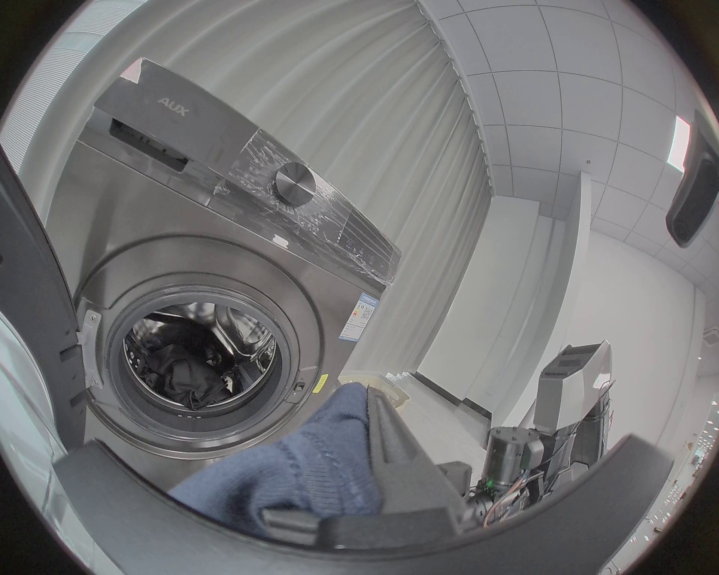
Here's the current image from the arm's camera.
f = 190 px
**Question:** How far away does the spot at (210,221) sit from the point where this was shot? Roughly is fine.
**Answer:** It's roughly 19 cm from the lens.

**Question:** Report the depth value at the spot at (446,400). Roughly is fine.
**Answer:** Estimated at 204 cm.

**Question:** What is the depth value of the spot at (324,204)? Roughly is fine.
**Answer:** Close to 28 cm.

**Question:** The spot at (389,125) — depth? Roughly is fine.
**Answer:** Roughly 88 cm from the viewpoint.

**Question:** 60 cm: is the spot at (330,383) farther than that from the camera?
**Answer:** No.

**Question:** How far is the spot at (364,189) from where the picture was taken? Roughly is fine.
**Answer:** The depth is 94 cm.

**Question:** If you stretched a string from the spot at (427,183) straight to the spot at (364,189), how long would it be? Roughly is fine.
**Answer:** Estimated: 62 cm.

